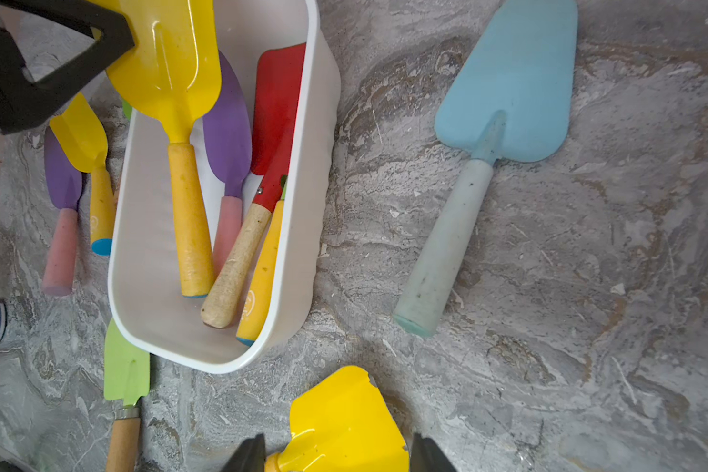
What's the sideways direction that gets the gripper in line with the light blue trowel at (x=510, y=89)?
Right
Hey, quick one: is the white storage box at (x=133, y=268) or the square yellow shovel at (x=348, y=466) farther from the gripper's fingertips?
The white storage box
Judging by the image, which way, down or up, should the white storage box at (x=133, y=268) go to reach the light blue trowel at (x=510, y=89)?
Up
